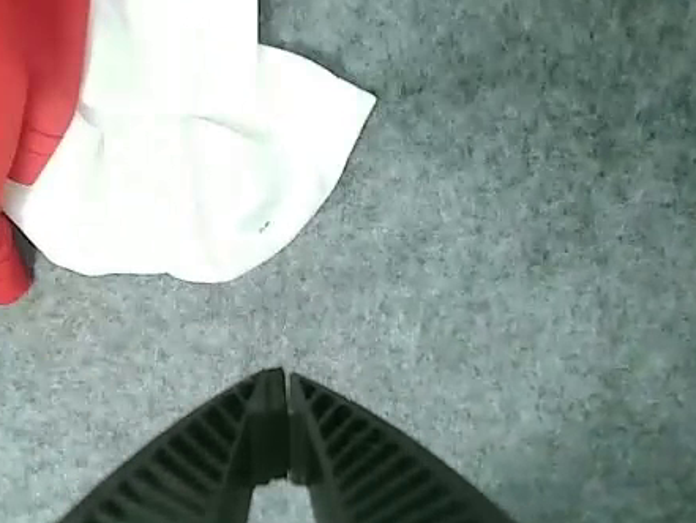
Question: how far away is the surface at 535,307 from the camera in this shot
Answer: Roughly 227 mm.

Question: how far away is the surface at 387,190 from the camera in this shot
Answer: Roughly 220 mm.

Question: how far away is the surface at 71,60 from the camera in this shot
Answer: Roughly 181 mm.

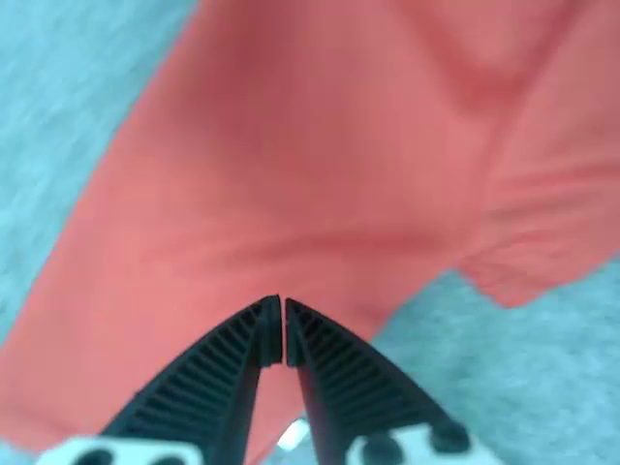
Question: how far away is the surface at 565,328 from the camera in this shot
Answer: Roughly 192 mm.

Question: how far away is the surface at 34,422 from the camera in this shot
Answer: Roughly 230 mm.

Question: how far away is the surface at 404,153 from the camera in this shot
Answer: Roughly 186 mm.

